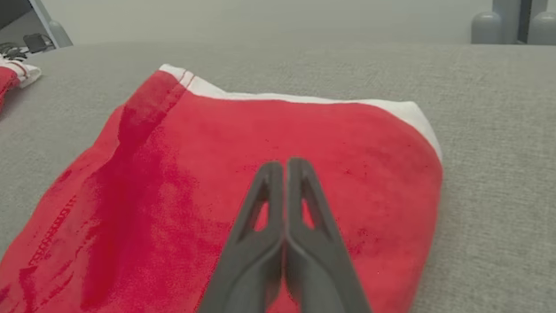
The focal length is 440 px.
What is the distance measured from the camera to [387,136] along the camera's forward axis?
17.5 centimetres

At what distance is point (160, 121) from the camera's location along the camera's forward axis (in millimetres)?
205

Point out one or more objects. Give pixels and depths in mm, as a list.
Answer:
- folded red garment (137,238): 167 mm

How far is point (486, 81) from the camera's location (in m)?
0.28

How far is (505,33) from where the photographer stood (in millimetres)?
600

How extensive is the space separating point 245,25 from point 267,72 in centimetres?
48.4

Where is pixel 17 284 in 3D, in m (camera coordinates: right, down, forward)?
(-0.096, 0.047, 0.162)

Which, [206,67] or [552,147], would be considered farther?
[206,67]

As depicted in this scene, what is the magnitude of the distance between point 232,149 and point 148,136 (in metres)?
0.04

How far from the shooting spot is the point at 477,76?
284 millimetres

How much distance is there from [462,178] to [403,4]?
497mm

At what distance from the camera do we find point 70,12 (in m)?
1.00

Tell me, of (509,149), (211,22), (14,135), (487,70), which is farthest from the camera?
(211,22)

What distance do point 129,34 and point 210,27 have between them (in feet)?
0.78

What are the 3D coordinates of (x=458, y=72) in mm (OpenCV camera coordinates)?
(122, -57, 293)

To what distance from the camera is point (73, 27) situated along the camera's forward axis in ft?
3.40

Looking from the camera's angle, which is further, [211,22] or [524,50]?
[211,22]

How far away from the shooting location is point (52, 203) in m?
0.18
